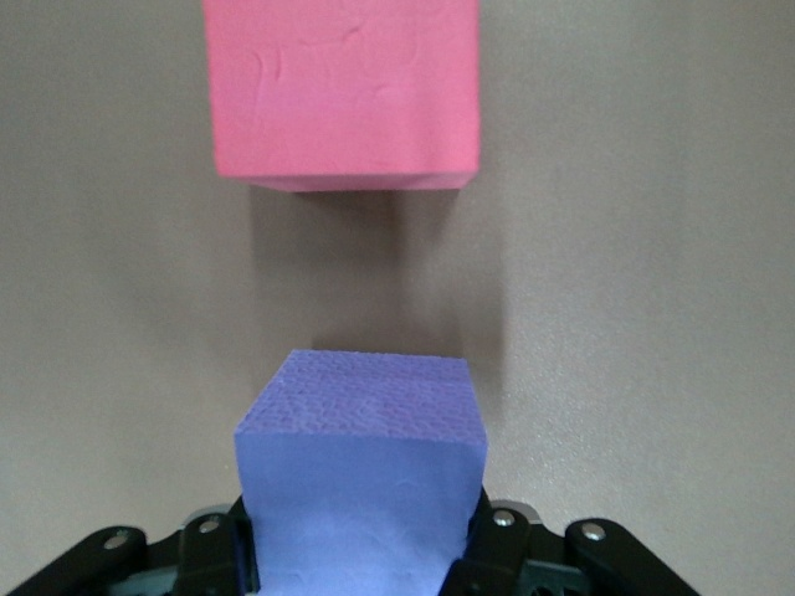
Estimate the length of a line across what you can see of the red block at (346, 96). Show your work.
Real size ≈ 5.8 cm
Opposite edges: (210, 96), (478, 96)
Size in pixels = 478 - 210 = 268 px
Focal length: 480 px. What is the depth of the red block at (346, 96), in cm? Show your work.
Depth = focal length · real size / size in pixels = 480 · 5.8 / 268 = 10.4 cm
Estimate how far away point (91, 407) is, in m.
0.187
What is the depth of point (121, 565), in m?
0.100
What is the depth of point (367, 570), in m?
0.116
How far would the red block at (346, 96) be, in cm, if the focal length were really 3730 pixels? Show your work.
Depth = focal length · real size / size in pixels = 3730 · 5.8 / 268 = 80.7 cm
